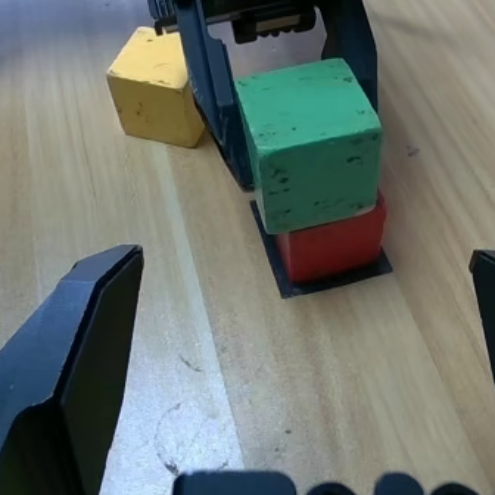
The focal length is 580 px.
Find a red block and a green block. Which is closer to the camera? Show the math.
Red block: at (332, 246), depth ≈ 22.8 cm
Green block: at (308, 143), depth ≈ 17.5 cm
Comparison: 17.5 < 22.8
Closer: green block
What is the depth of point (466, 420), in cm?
21.0
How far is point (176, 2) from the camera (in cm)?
21.2
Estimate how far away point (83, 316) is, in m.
0.094
